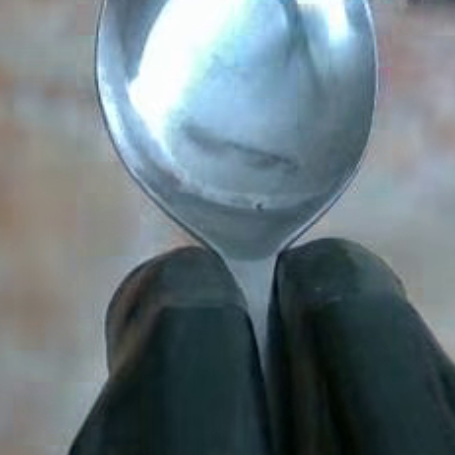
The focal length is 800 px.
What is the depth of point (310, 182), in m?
0.112
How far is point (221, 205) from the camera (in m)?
0.111
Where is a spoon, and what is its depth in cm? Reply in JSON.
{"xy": [235, 62], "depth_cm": 11.3}
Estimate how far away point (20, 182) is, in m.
0.427
